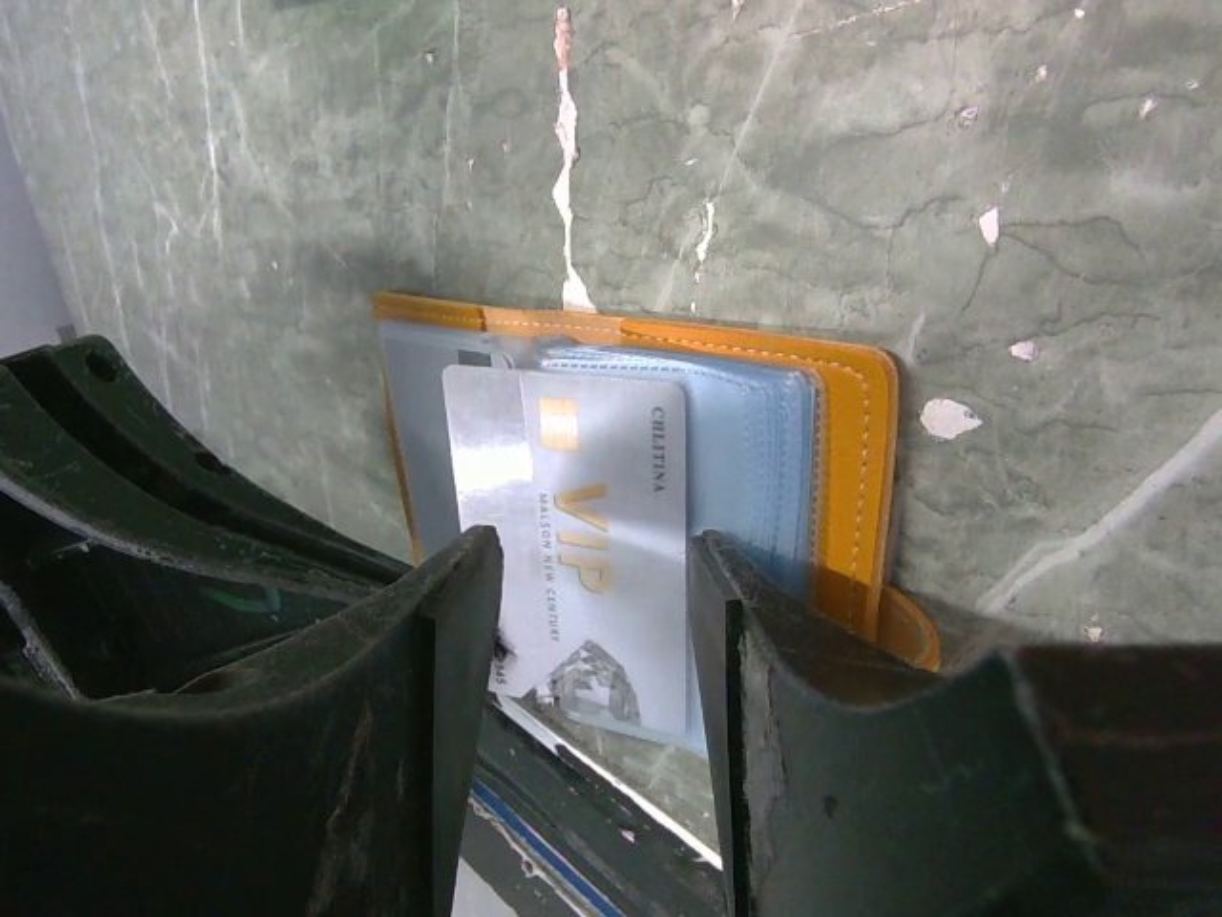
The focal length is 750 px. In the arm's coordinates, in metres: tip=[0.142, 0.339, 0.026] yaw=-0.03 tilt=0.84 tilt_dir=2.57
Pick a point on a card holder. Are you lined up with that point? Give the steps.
Card holder: pixel (850, 593)
Going straight down, the gripper lands at: (641, 519)
Error right in the image ≈ 0.045 m
Error up in the image ≈ 0.003 m
Image right, in the arm's axes = (cos(yaw), sin(yaw)) = (cos(-0.03), sin(-0.03)) = (1.000, -0.030)
Image up, in the arm's axes = (-sin(yaw), cos(yaw)) = (0.030, 1.000)
Move = error right × image right + error up × image up = 0.045 × (1.000, -0.030) + 0.003 × (0.030, 1.000) = (0.045, 0.002) m
Target = tip + move = (0.142, 0.339) + (0.045, 0.002) = (0.187, 0.341) m
Length of the move = √(0.045² + 0.002²) = 0.045 m
Lined up (within 0.02 m)? 0.045 ≥ 0.02, so no
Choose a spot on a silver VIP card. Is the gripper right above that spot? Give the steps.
Silver VIP card: pixel (569, 463)
Going straight down, the gripper lands at: (641, 519)
Error right in the image ≈ -0.020 m
Error up in the image ≈ 0.006 m
Image right, in the arm's axes = (cos(yaw), sin(yaw)) = (cos(-0.03), sin(-0.03)) = (1.000, -0.030)
Image up, in the arm's axes = (-sin(yaw), cos(yaw)) = (0.030, 1.000)
Move = error right × image right + error up × image up = -0.020 × (1.000, -0.030) + 0.006 × (0.030, 1.000) = (-0.020, 0.007) m
Target = tip + move = (0.142, 0.339) + (-0.020, 0.007) = (0.122, 0.346) m
Length of the move = √((-0.020)² + 0.007²) = 0.021 m
Lined up (within 0.02 m)? 0.021 ≥ 0.02, so no
